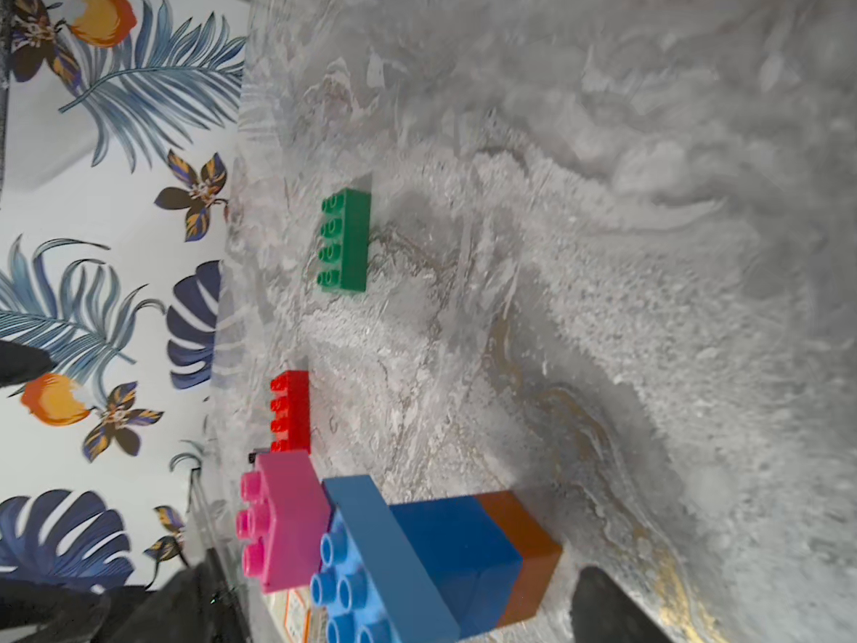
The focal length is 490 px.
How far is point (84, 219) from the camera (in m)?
0.69
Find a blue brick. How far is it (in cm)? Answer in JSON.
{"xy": [391, 631], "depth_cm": 12.9}
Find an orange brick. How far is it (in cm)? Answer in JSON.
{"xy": [536, 546], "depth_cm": 17.3}
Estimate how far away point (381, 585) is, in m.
0.14
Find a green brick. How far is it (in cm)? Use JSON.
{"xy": [342, 255], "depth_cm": 32.2}
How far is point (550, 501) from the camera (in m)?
0.18
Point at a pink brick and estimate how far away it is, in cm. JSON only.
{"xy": [284, 522], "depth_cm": 15.5}
